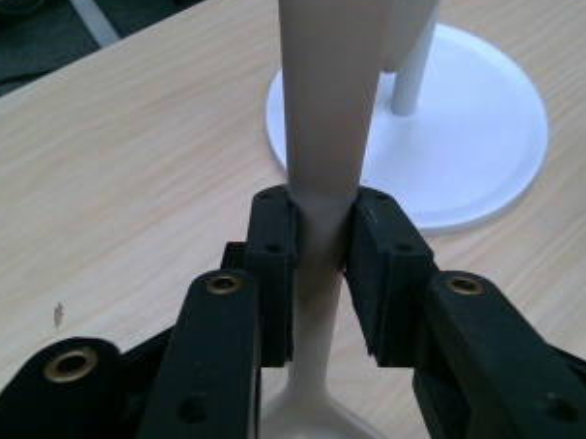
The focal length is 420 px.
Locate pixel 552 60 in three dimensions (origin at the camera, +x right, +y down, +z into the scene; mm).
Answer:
(222, -136, 358)

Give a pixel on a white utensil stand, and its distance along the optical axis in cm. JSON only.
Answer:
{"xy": [465, 136], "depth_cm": 30.6}

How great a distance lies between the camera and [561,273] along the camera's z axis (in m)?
0.264

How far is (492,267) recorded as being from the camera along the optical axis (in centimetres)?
26.8

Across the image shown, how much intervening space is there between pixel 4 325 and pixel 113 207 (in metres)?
0.100

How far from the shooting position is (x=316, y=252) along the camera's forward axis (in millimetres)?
109

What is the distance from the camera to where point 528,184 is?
0.935 ft

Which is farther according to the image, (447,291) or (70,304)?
(70,304)

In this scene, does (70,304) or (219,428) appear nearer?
(219,428)

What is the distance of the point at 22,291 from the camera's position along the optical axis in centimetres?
27.0

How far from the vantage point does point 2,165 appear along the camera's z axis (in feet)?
1.054

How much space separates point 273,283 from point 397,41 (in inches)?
6.69

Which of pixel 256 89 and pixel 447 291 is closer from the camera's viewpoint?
pixel 447 291

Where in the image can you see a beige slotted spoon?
(327,107)

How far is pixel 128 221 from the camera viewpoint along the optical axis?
0.294 metres

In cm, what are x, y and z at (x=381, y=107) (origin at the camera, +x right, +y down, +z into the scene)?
(6.8, -8.6, 32.0)

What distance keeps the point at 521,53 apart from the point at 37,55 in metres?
1.451

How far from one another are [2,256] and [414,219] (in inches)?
11.02

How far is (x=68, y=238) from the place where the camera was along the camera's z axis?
288 millimetres
